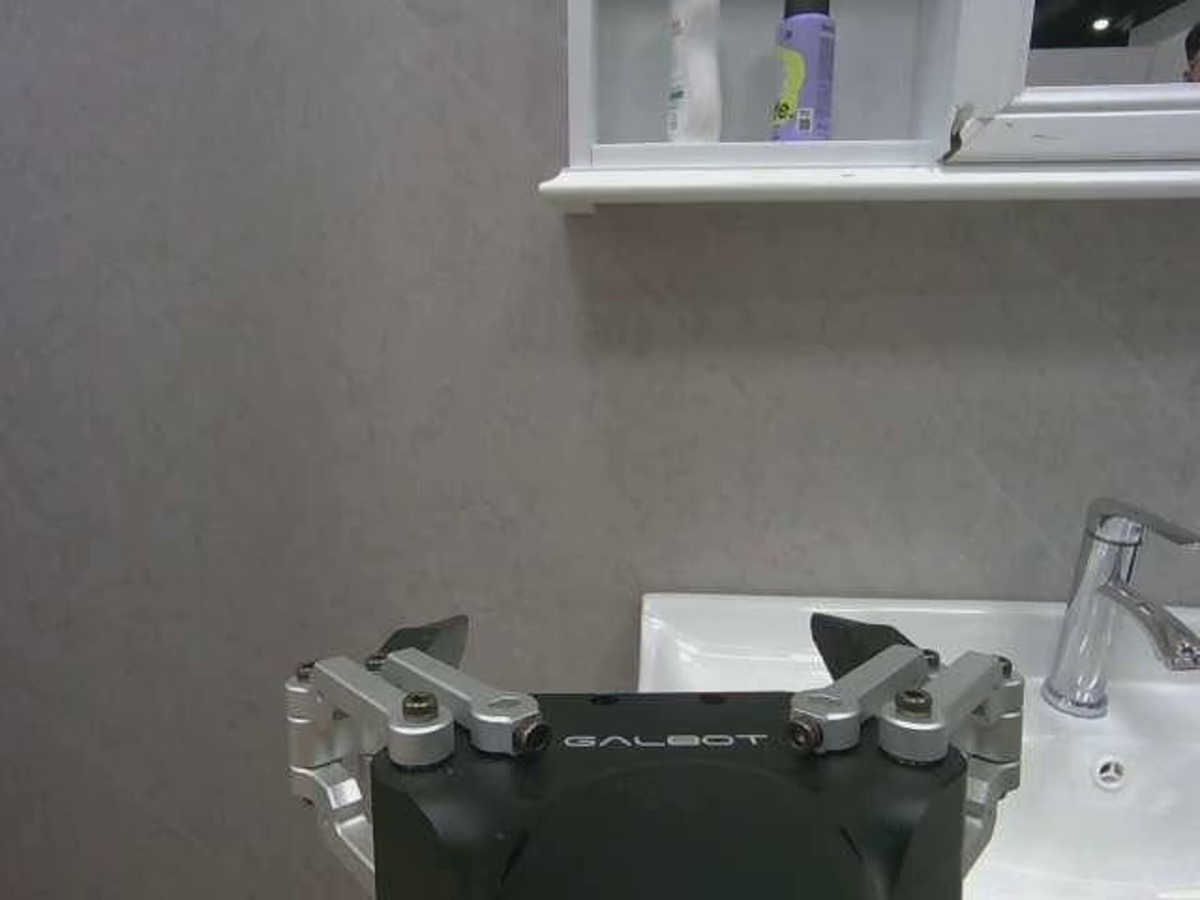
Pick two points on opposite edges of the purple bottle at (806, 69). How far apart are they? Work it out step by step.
True size ≈ 4.0 cm
Edge pixels: (780, 69), (833, 71)
Size in the image = sqrt((833 - 780)^2 + (71 - 69)^2) = 53 px
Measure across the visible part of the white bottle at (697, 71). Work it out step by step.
True size ≈ 3.6 cm
Edge pixels: (672, 71), (719, 71)
Size in the image = 719 - 672 = 47 px
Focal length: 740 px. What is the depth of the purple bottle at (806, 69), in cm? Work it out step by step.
Distance = focal length * true size / size in the image = 740 * 4.0 / 53 = 55.8 cm
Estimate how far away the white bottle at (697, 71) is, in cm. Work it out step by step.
Distance = focal length * true size / size in the image = 740 * 3.6 / 47 = 56.7 cm
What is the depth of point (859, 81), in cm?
62.2
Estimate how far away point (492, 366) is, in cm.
70.8
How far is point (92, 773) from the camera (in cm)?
86.7
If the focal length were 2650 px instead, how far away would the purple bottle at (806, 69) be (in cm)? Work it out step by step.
Distance = focal length * true size / size in the image = 2650 * 4.0 / 53 = 200.0 cm
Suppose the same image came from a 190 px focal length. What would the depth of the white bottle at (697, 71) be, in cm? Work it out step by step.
Distance = focal length * true size / size in the image = 190 * 3.6 / 47 = 14.6 cm
